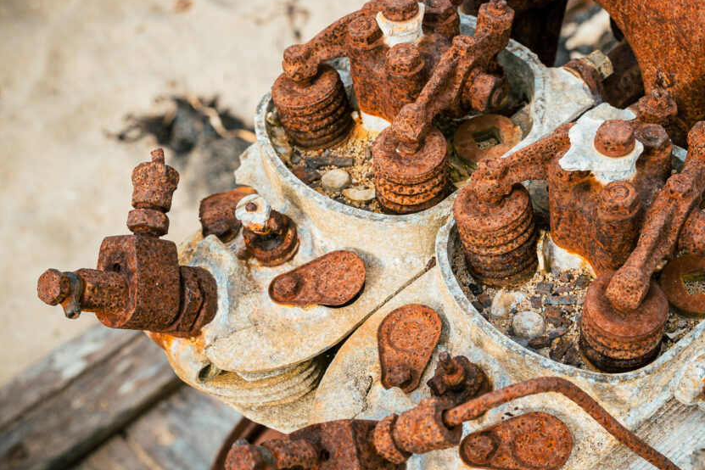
Input: what depth is the valve spring near column 498, row 237 at
Output: 89.5 cm
Input: distance the rusty bolt near column 425, row 428 and the rusty wire near column 644, row 447
Output: 14.2 cm
Input: The valve spring near column 498, row 237 to the point at column 501, row 428, how far?
Output: 12.8 cm
Input: I want to know how far the point at column 501, row 428 is from the camera.
Output: 86.7 cm
Input: I want to know how far the rusty bolt near column 425, row 428 is from the camera.
Output: 79.4 cm
Input: Would you say the rusty wire near column 644, row 447 sits under 50 cm away from the camera?
Output: no
Input: Need depth of the point at column 261, row 237 from the camera.
Output: 97.2 cm
